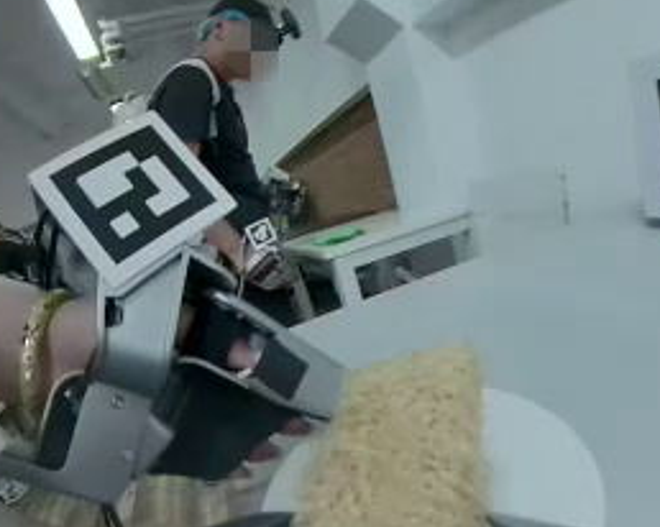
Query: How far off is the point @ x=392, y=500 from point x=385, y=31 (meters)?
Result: 1.727 m.
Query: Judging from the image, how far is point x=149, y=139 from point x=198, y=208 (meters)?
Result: 0.040 m.
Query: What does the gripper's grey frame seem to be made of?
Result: It seems to be made of metal or hard plastic.
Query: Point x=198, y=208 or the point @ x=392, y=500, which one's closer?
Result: The point @ x=392, y=500.
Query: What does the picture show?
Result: A hand-held gripper with a black-and-white square marker is near a tan, rough-textured block on a round white plate, while a person in dark clothes stands in the background.
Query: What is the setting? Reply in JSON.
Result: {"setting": "indoor room with white walls", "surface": "white tabletop"}
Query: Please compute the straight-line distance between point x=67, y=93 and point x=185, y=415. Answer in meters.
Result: 5.202 m.
